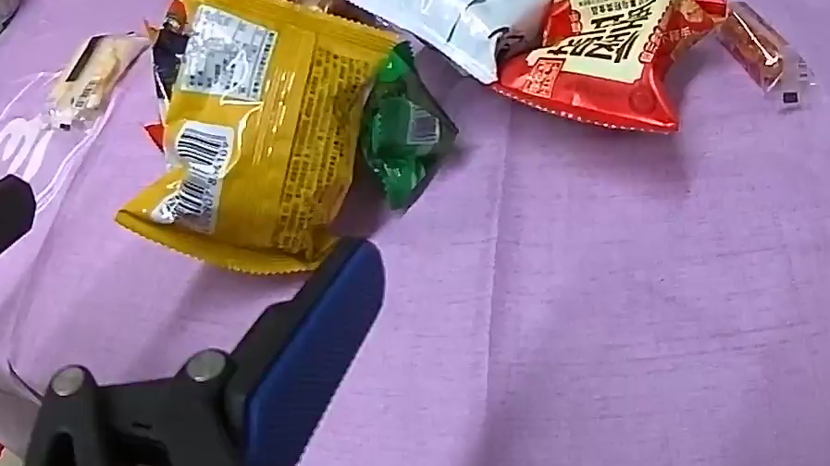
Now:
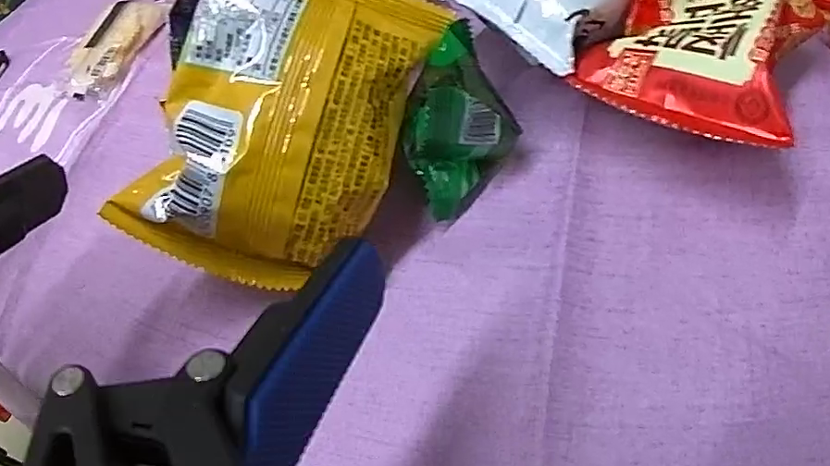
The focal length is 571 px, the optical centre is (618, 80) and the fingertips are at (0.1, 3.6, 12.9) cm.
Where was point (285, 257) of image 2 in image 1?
[272, 245]
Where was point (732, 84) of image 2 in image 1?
[625, 82]
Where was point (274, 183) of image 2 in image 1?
[262, 184]
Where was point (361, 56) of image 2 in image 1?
[324, 77]
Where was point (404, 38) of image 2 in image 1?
[358, 59]
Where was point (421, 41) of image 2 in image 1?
[372, 61]
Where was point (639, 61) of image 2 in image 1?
[551, 67]
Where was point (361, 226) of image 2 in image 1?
[332, 215]
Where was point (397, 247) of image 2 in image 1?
[362, 232]
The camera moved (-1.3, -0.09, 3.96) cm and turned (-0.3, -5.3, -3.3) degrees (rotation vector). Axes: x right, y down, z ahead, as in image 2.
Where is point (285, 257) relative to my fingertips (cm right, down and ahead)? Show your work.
Match in image 1: (272, 245)
Lens distortion: too large to triangulate
Depth by eye ≈ 13.7 cm
Right of the camera ≈ -9.5 cm
Down from the camera ≈ 5.1 cm
Offset = (right, down, depth) - fingertips = (-9.5, 5.1, 13.7) - (0.1, 3.6, 12.9) = (-9.6, 1.5, 0.8) cm
If I closed now, would that point be between the fingertips? no
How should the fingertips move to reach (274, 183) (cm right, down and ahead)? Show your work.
Match in image 1: (262, 184)
Lens distortion: too large to triangulate
Depth by eye ≈ 12.9 cm
Right of the camera ≈ -9.1 cm
Down from the camera ≈ 2.7 cm
Offset = (right, down, depth) - fingertips = (-9.1, 2.7, 12.9) - (0.1, 3.6, 12.9) = (-9.2, -0.9, 0.0) cm
If I closed now, would that point be between the fingertips? no
